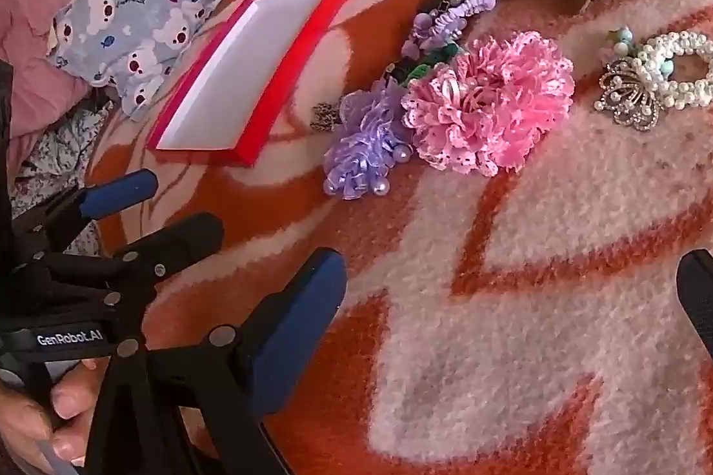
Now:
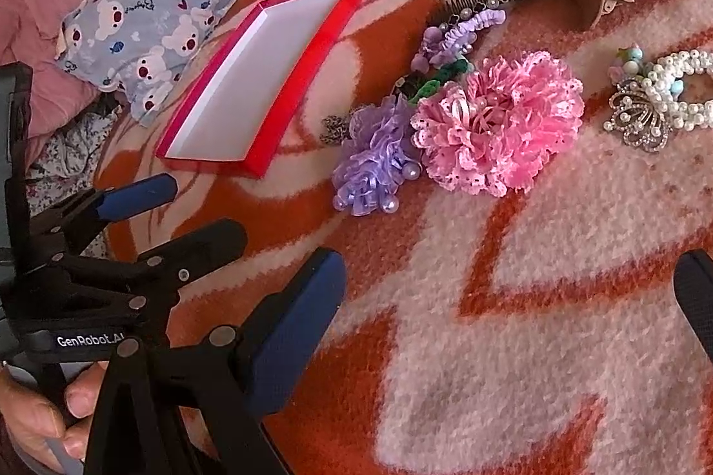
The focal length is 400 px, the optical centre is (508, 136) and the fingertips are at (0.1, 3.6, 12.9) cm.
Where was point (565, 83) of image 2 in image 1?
[555, 63]
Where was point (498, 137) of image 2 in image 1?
[489, 115]
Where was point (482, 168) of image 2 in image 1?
[473, 146]
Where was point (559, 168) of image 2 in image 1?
[550, 147]
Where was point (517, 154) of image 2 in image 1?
[507, 133]
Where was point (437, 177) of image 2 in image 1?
[428, 157]
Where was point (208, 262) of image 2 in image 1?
[187, 256]
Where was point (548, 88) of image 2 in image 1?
[539, 66]
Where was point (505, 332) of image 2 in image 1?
[498, 312]
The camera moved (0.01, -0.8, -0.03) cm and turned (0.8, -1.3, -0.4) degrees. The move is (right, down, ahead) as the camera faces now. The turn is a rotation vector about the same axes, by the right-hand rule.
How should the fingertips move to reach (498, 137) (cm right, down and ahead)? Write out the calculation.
In image 1: (489, 115)
Lens distortion: small
Corrected for the turn = (489, 115) rotated by (-0.8, 1.3, 0.4) degrees = (498, 121)
Shift in y = 121 − 137 = -16 px
Pixels from centre = 121 − 136 = -15 px
Depth = (focal length × move down − pixels from centre × move ahead) ÷ shift = (400 × (-0.8) − (-15) × (-0.03)) ÷ (-16) = (-320 − 0.45) ÷ (-16) = -320.45 ÷ (-16) = 20.0 cm
Right of the camera = (x − centre x) × depth ÷ focal length = (498 − 508) × 20.0 ÷ 400 = -0.5 cm
Down from the camera = (y − centre y) × depth ÷ focal length = (137 − 136) × 20.0 ÷ 400 = 0.1 cm
From the fingertips = (right, down, depth) − fingertips = (-0.5, 0.1, 20.0) − (0.1, 3.6, 12.9) = (-0.6, -3.5, 7.1) cm
Between the fingers? no
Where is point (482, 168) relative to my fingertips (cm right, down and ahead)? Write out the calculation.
In image 1: (473, 146)
Lens distortion: small
Corrected for the turn = (473, 146) rotated by (-0.8, 1.3, 0.4) degrees = (482, 151)
Shift in y = 151 − 168 = -17 px
Pixels from centre = 151 − 136 = 15 px
Depth = (focal length × move down − pixels from centre × move ahead) ÷ shift = (400 × (-0.8) − 15 × (-0.03)) ÷ (-17) = (-320 − (-0.45)) ÷ (-17) = -319.55 ÷ (-17) = 18.8 cm
Right of the camera = (x − centre x) × depth ÷ focal length = (482 − 508) × 18.8 ÷ 400 = -1.2 cm
Down from the camera = (y − centre y) × depth ÷ focal length = (168 − 136) × 18.8 ÷ 400 = 1.5 cm
From the fingertips = (right, down, depth) − fingertips = (-1.2, 1.5, 18.8) − (0.1, 3.6, 12.9) = (-1.3, -2.1, 5.9) cm
Between the fingers? no
